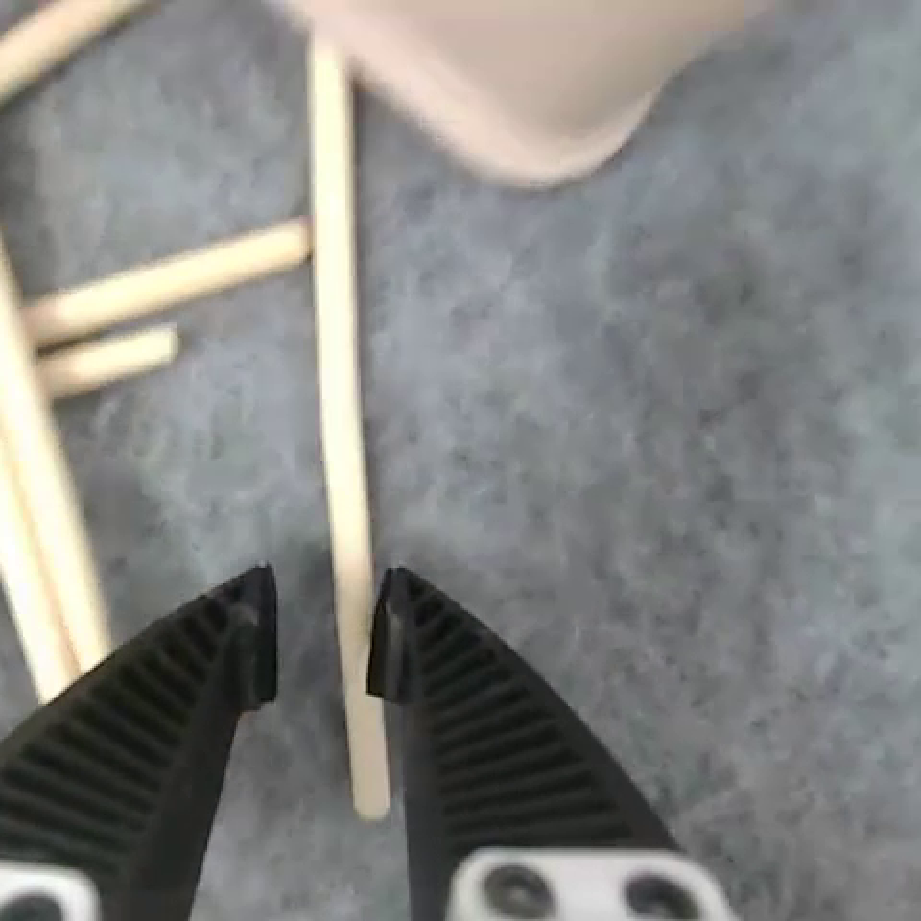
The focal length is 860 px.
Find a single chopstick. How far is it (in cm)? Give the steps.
Pixel: (338, 425)
Endpoints: (325, 46), (366, 820)
Size in pixels = sqrt((366 - 325)^2 + (820 - 46)^2) = 775 px
Real size: about 11.6 cm
Depth = focal length * real size / size in pixels = 860 * 11.6 / 775 = 12.9 cm
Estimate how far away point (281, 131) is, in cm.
12.7
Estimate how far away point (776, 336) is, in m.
0.144
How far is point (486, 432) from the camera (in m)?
0.136
